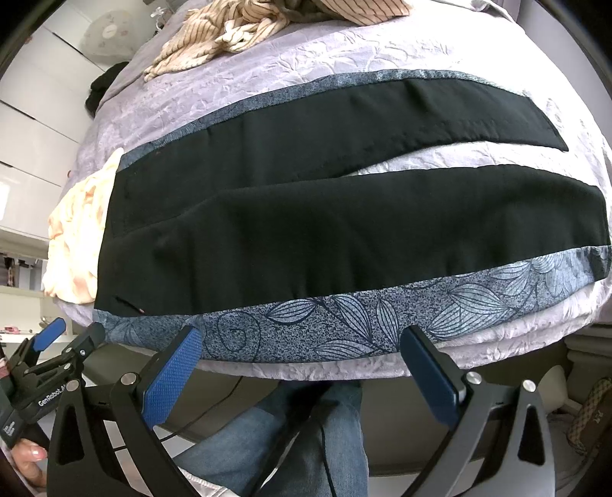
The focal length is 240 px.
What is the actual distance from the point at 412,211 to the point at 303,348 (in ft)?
0.518

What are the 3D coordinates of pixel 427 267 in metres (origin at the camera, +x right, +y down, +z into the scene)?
(0.111, 0.006, 0.186)

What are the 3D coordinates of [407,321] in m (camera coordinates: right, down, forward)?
(0.093, 0.053, 0.185)

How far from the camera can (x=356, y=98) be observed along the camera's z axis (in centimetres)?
23.3

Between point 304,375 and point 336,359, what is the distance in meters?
0.053

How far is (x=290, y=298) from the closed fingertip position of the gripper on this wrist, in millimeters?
87

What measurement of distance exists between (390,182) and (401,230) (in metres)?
0.043

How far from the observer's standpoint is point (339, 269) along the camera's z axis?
0.203 m

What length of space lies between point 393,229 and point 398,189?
0.036m

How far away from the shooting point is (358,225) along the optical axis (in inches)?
7.54

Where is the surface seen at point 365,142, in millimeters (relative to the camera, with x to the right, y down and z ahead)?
(70, -127, 225)

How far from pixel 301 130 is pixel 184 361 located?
0.257m

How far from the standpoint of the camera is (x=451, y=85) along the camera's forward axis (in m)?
0.205

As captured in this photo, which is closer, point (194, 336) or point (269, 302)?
point (194, 336)

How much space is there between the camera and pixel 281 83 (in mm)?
298

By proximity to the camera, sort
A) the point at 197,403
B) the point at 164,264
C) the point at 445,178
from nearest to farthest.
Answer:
the point at 445,178, the point at 164,264, the point at 197,403

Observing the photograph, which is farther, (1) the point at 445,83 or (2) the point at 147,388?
(1) the point at 445,83

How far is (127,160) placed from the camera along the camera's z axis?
0.309 meters

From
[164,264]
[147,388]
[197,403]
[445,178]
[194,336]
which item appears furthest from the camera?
[197,403]

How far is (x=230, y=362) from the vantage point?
0.827 ft

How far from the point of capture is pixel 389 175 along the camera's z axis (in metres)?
0.188

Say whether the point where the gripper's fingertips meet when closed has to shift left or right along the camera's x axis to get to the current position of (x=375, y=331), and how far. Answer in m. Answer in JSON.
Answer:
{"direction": "right", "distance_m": 0.065}

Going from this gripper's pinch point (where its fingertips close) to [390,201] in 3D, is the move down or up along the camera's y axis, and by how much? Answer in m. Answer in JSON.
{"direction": "up", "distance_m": 0.087}

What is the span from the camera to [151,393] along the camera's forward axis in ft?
0.198

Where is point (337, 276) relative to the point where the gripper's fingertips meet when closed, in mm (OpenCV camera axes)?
(30, -22, 75)

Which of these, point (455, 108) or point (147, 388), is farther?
point (455, 108)

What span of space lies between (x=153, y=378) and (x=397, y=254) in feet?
0.627
